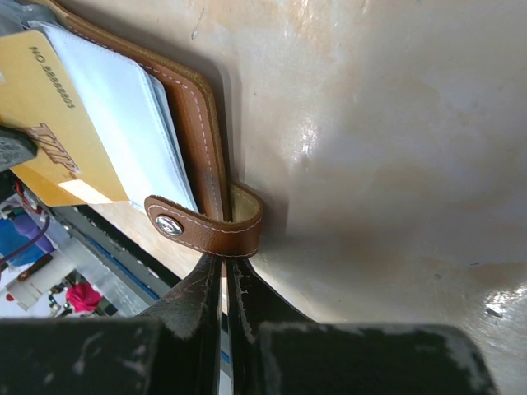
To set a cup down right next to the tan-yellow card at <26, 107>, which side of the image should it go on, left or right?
Left.

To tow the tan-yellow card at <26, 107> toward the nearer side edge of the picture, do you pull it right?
No.

